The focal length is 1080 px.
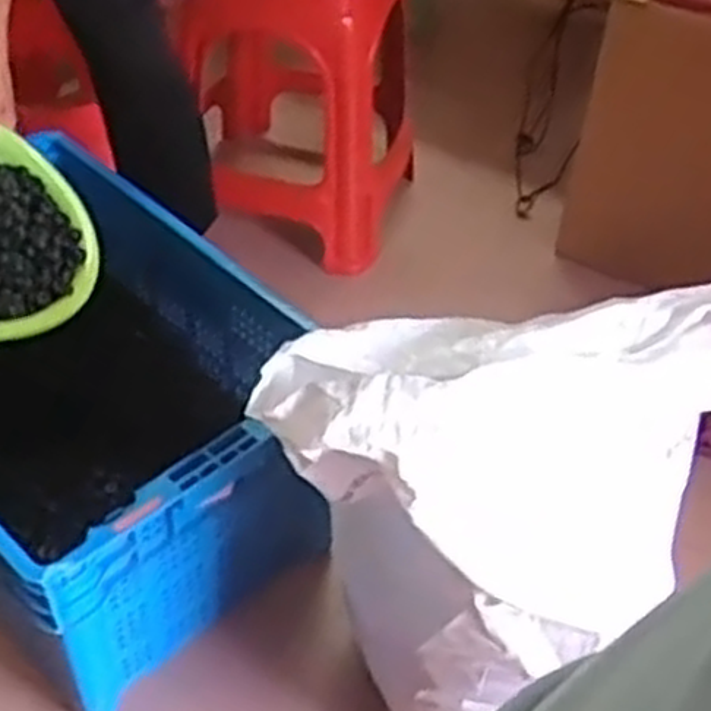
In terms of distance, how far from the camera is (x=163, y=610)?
1111 millimetres

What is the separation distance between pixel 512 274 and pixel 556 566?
37.82 inches

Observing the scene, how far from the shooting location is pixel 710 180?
1754mm

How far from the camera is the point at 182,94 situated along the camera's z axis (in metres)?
1.369

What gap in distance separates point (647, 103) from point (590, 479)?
38.43 inches

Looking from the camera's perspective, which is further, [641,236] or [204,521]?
[641,236]

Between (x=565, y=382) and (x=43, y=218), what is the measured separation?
0.648 metres

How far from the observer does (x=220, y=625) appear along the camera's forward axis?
1.204 meters

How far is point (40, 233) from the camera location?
1.136 meters

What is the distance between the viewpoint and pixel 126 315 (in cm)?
118.9

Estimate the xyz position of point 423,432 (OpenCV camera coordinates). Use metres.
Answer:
(0.044, 0.050, 0.699)

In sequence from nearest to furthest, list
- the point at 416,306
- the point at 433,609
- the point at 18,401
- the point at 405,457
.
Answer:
the point at 405,457, the point at 433,609, the point at 18,401, the point at 416,306

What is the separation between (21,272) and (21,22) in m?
0.844

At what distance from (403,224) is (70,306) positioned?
76.9cm

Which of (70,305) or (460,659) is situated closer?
(460,659)

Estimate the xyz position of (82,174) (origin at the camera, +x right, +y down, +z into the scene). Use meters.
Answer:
(-0.316, -0.209, 1.264)

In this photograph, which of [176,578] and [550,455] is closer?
[550,455]

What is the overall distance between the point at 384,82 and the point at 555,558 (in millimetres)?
1148

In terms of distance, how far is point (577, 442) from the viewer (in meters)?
0.782

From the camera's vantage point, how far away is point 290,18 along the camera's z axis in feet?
4.780

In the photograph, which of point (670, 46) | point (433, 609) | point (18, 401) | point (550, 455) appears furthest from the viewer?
point (670, 46)

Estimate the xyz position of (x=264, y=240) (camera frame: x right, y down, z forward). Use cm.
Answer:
(-15.0, -18.8, 178.3)

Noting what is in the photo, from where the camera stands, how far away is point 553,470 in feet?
2.584
